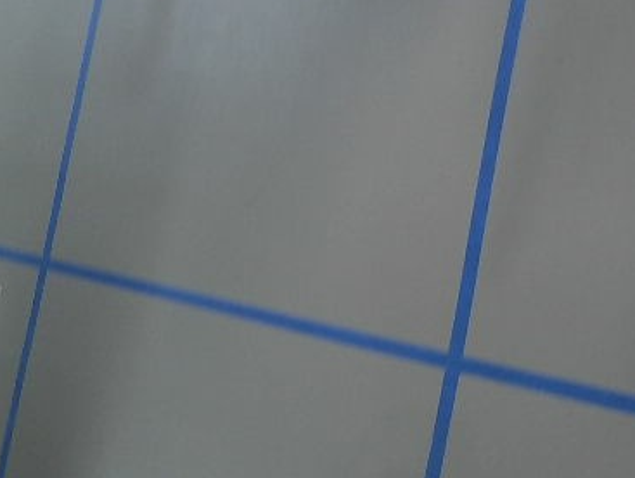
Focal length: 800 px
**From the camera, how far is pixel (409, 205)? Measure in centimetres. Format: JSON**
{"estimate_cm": 51.8}

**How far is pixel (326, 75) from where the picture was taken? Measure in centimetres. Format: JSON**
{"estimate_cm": 57.5}

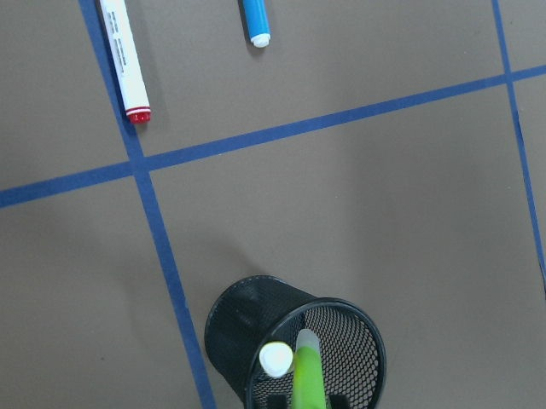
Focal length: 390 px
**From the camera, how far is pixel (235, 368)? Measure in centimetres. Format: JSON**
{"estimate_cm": 23.3}

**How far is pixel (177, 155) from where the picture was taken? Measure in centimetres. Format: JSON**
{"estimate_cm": 28.3}

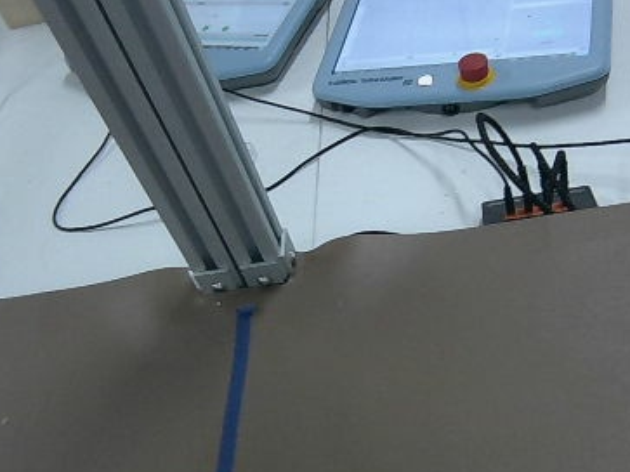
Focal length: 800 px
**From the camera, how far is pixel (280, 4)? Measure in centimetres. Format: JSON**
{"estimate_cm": 97.3}

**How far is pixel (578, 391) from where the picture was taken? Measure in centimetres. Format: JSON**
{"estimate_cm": 44.6}

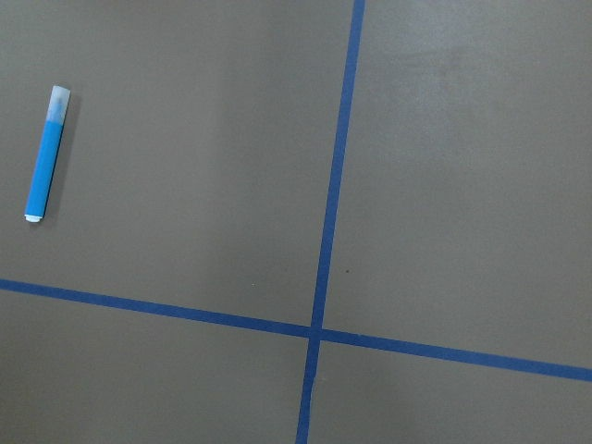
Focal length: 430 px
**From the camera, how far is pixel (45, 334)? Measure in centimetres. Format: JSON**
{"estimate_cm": 40.8}

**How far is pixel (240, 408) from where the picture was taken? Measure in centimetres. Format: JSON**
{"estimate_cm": 37.7}

